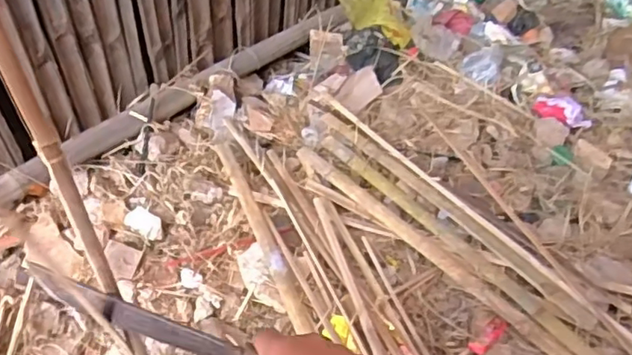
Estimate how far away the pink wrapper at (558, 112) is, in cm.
110.8
